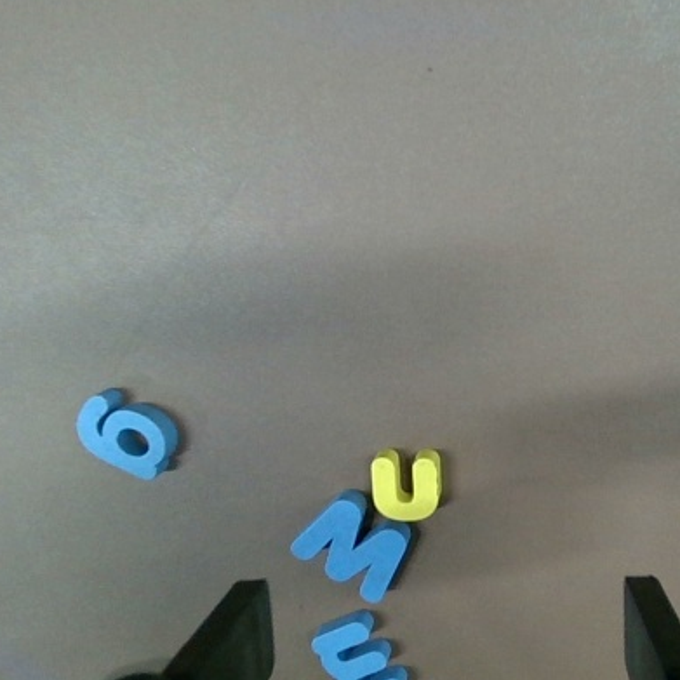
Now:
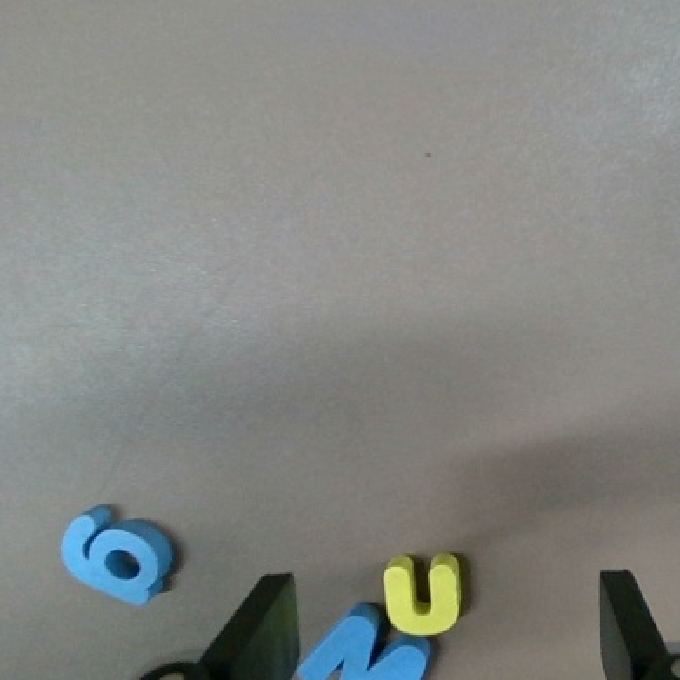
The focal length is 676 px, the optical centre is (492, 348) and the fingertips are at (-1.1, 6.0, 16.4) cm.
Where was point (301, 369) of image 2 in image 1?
[302, 271]
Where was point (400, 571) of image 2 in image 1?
[387, 462]
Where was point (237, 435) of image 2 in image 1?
[240, 330]
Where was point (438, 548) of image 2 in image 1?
[423, 443]
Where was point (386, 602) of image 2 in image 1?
[373, 490]
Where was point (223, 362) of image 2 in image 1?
[228, 260]
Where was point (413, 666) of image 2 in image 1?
[394, 548]
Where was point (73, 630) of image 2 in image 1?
[88, 499]
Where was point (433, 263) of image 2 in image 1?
[430, 176]
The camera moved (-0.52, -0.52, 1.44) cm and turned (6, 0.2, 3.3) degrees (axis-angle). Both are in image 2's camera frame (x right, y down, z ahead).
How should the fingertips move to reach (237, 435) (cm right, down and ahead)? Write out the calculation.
Same point in image 1: (240, 330)
Lens distortion: small, but the parallax is too slight for a reliable depth
Depth ≈ 21.6 cm
Right of the camera = (x − centre x) × depth ÷ focal length = (237 − 492) × 21.6 ÷ 676 = -8.1 cm
Down from the camera = (y − centre y) × depth ÷ focal length = (435 − 348) × 21.6 ÷ 676 = 2.8 cm
Offset = (right, down, depth) − fingertips = (-8.1, 2.8, 21.6) − (-1.1, 6.0, 16.4) = (-7.0, -3.2, 5.2) cm
Between the fingers? no
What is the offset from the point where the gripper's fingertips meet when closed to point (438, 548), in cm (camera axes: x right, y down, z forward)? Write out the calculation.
Same point in image 1: (423, 443)
Lens distortion: small
Corrected for the turn = (423, 443) rotated by (-6, -0.2, -3.3) degrees = (427, 521)
Parallax in y = 521 − 548 = -27 px
Pixels from centre = 521 − 348 = 173 px
Depth = (focal length × move down − pixels from centre × move ahead) ÷ parallax = (676 × (-0.52) − 173 × 1.44) ÷ (-27) = (-351.52 − 249.12) ÷ (-27) = -600.64 ÷ (-27) = 22.2 cm
Right of the camera = (x − centre x) × depth ÷ focal length = (438 − 492) × 22.2 ÷ 676 = -1.8 cm
Down from the camera = (y − centre y) × depth ÷ focal length = (548 − 348) × 22.2 ÷ 676 = 6.6 cm
Offset = (right, down, depth) − fingertips = (-1.8, 6.6, 22.2) − (-1.1, 6.0, 16.4) = (-0.7, 0.6, 5.8) cm
Between the fingers? no
